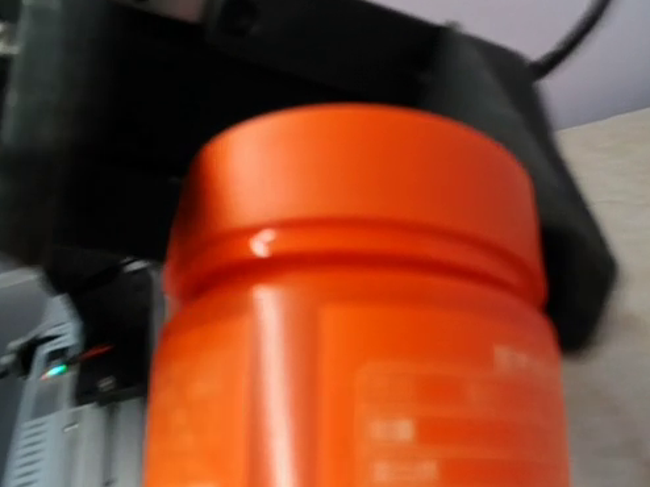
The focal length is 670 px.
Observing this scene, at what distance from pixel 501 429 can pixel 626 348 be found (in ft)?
1.480

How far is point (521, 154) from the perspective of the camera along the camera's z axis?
0.362ft

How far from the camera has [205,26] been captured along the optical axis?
0.131 metres

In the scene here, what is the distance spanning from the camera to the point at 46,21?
0.080m

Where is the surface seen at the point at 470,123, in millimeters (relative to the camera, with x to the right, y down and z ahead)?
(28, -23, 127)

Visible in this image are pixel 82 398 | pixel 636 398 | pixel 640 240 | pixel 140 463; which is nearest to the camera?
pixel 636 398

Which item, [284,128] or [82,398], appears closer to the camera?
[284,128]

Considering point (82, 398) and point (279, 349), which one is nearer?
point (279, 349)

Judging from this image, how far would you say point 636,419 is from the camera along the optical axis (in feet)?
1.325

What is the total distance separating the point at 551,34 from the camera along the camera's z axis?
0.807m

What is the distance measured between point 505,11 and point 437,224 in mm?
793

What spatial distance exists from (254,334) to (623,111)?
0.943m

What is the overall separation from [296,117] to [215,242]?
0.017m

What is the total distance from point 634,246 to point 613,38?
39.7cm

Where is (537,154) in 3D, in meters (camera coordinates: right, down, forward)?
(0.035, -0.014, 0.106)

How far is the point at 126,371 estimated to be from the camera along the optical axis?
54.1cm

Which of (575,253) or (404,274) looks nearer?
(404,274)

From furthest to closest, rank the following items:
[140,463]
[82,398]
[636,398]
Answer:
1. [82,398]
2. [140,463]
3. [636,398]

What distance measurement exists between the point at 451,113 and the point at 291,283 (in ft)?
0.267

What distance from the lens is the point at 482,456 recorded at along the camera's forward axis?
0.060 metres

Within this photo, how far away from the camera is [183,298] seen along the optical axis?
0.077 meters

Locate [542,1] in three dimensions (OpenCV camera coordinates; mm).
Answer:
(271, -301, 784)

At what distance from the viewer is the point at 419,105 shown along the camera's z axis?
14.4 cm
